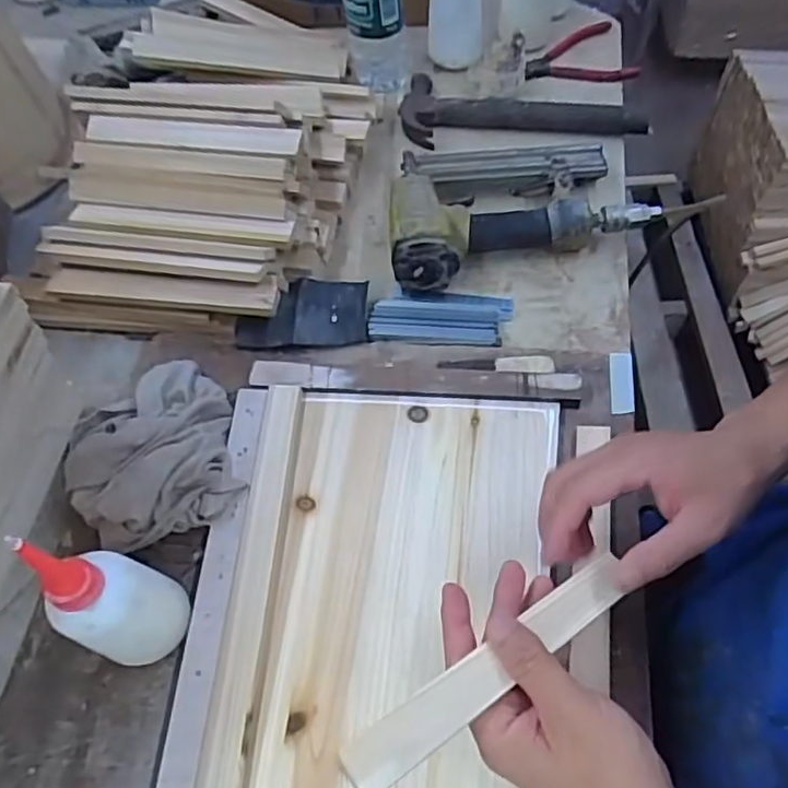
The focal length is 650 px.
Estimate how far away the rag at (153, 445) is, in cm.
50.8
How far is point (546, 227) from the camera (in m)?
0.613
